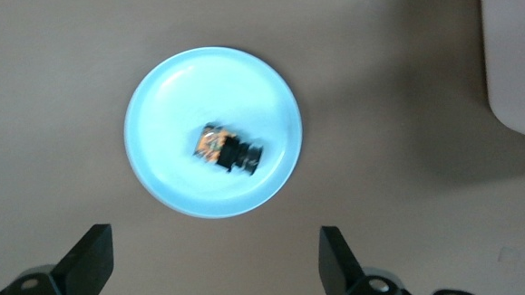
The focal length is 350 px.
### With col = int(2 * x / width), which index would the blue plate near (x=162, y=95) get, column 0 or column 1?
Column 0.

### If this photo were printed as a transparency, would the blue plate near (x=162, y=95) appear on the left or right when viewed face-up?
Left.

